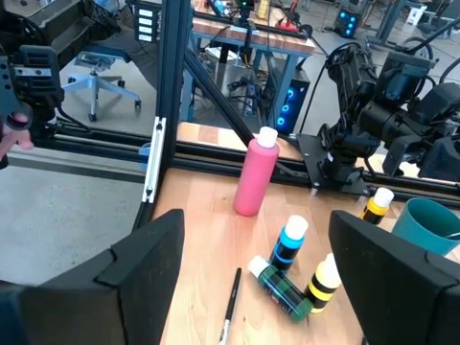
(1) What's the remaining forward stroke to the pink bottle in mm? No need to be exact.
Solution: 365 mm
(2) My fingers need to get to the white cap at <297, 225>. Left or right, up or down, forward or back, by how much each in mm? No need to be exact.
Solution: 77 mm to the right; 161 mm down; 269 mm forward
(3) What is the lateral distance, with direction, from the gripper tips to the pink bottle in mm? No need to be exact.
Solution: 39 mm to the right
